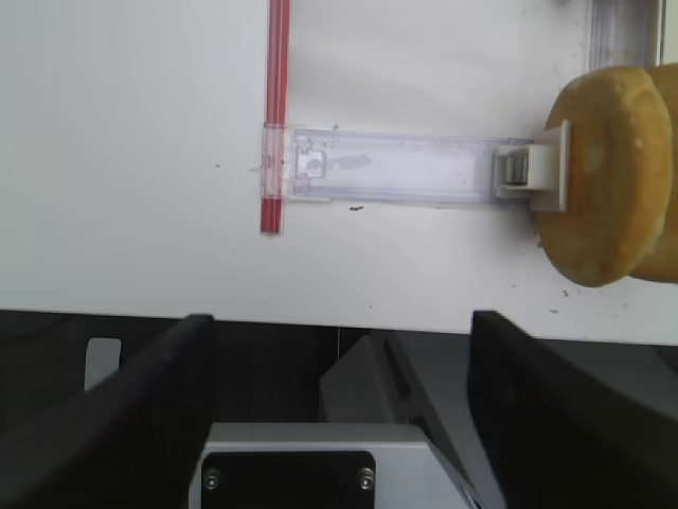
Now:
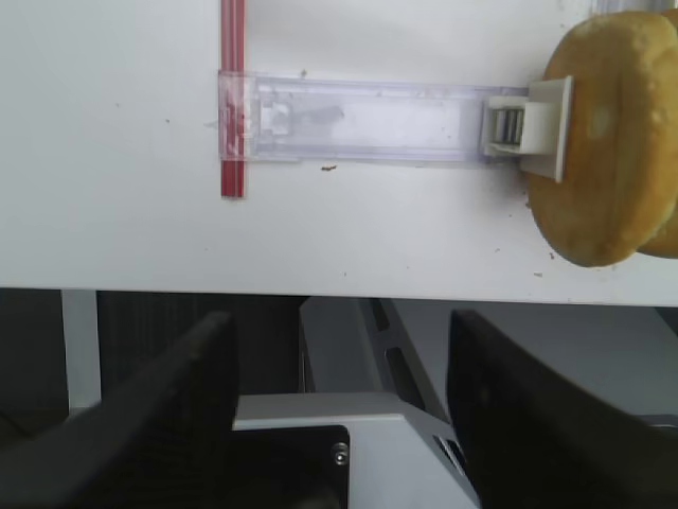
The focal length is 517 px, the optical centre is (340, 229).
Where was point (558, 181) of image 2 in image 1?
[562, 211]
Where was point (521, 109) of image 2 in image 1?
[526, 152]
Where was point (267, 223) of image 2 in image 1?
[300, 257]
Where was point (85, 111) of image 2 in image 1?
[148, 157]
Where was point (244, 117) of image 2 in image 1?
[283, 162]
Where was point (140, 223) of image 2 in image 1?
[187, 255]
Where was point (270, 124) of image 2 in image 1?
[306, 169]
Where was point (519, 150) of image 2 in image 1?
[526, 187]
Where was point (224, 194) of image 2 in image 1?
[262, 230]
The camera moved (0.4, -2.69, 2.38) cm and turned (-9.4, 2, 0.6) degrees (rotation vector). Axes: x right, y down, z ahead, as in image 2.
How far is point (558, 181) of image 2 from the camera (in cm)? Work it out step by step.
Match in image 1: (562, 211)
Lens distortion: small
Corrected for the turn = (562, 211) rotated by (9.4, -2, -0.6) degrees = (544, 123)
Shift in y = 123 - 181 = -58 px
Pixels from centre = 123 - 229 = -106 px
Depth = (focal length · move down - pixels from centre · move ahead) / shift = (517 · (-2.69) - (-106) · 2.38) / (-58) = (-1390.73 - (-252.28)) / (-58) = -1138.45 / (-58) = 19.6 cm
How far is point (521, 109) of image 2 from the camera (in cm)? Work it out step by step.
Match in image 1: (526, 152)
Lens distortion: small
Corrected for the turn = (526, 152) rotated by (9.4, -2, -0.6) degrees = (511, 62)
Shift in y = 62 - 109 = -47 px
Pixels from centre = 62 - 229 = -167 px
Depth = (focal length · move down - pixels from centre · move ahead) / shift = (517 · (-2.69) - (-167) · 2.38) / (-47) = (-1390.73 - (-397.46)) / (-47) = -993.27 / (-47) = 21.1 cm
